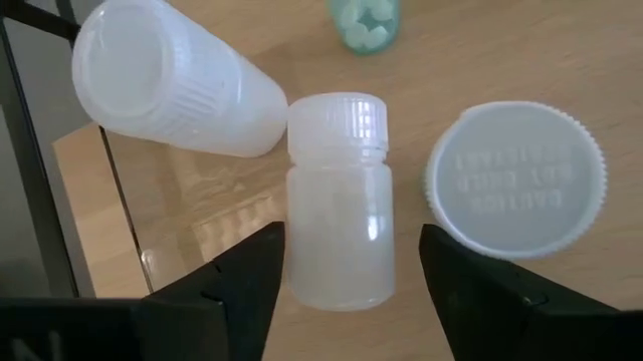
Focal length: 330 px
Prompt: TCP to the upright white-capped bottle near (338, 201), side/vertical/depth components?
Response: Left by 1 centimetre, up by 2 centimetres and back by 2 centimetres.

